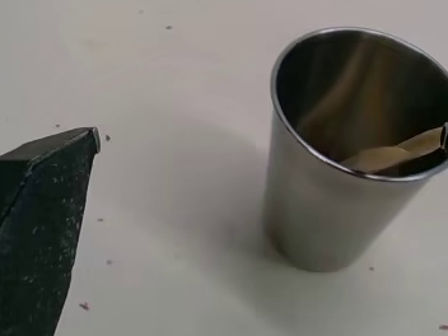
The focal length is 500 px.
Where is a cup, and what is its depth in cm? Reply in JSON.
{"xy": [353, 91], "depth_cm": 19.3}
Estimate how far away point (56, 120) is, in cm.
24.6
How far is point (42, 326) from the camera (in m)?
0.073
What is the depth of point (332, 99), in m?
0.196
